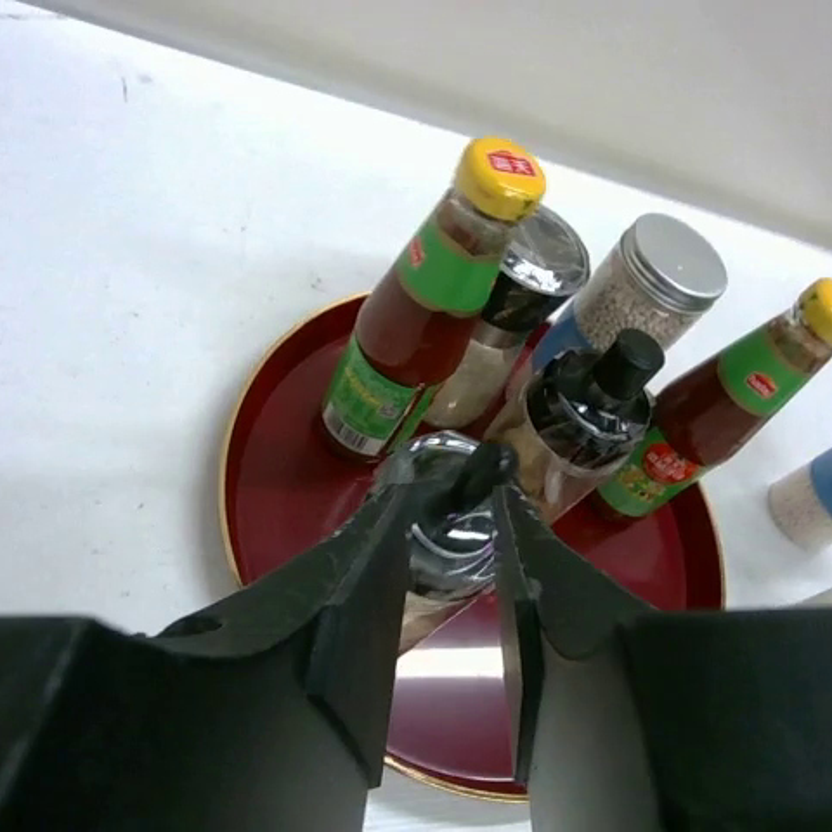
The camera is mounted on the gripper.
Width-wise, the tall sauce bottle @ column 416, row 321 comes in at 4.2 cm.
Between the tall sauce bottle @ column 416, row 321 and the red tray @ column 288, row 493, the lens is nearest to the tall sauce bottle.
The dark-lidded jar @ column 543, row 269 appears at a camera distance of 31.6 cm.
